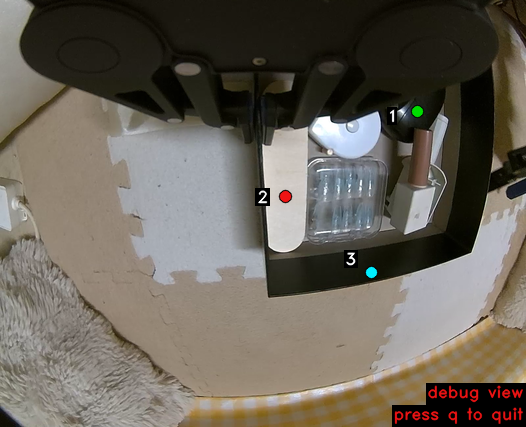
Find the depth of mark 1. 154 mm
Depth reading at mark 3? 169 mm
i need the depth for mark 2 188 mm
